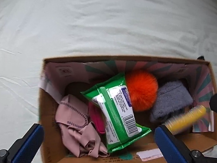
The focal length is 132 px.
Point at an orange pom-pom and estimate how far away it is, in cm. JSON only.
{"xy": [141, 90], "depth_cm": 19.9}
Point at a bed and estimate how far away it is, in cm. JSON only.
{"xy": [78, 21], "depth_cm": 30.6}
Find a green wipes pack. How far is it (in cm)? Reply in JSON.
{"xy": [117, 115], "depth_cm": 18.8}
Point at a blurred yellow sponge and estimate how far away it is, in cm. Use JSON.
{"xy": [187, 117], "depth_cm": 18.2}
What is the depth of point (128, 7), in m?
0.32
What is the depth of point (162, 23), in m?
0.31
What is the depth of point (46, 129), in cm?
18.0
